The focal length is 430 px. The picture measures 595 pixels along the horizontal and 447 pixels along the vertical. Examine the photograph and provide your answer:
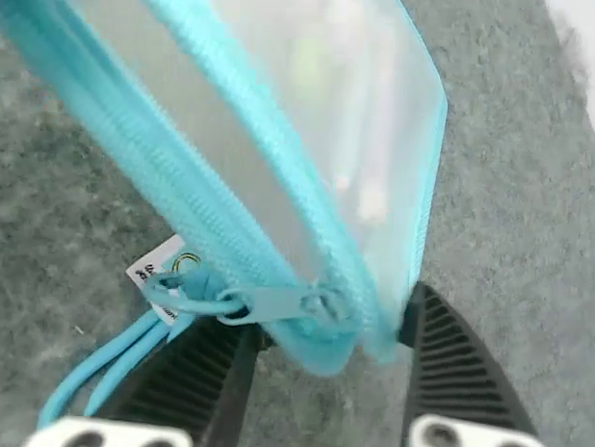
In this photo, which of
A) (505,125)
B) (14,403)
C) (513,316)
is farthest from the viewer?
(505,125)

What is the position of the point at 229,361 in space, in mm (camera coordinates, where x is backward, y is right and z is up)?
(-100, -16, -32)

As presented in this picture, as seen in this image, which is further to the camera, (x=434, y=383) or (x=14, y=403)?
(x=14, y=403)

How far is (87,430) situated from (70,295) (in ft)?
0.324

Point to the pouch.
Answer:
(311, 137)

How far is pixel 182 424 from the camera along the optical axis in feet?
0.273

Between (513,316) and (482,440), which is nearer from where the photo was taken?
(482,440)

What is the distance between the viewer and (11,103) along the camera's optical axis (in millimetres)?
163

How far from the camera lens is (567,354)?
11.50 inches

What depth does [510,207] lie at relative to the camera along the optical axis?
29.5 centimetres

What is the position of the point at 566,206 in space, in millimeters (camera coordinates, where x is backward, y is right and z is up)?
(-329, 207, 13)

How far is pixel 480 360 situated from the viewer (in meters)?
0.095

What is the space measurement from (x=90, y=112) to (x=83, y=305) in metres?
0.097

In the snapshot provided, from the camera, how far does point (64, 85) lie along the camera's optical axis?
0.086 m

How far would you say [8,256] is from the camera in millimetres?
154

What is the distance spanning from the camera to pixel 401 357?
8.73 inches

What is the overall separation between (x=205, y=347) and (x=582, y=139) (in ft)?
1.217

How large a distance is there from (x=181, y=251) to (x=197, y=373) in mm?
92
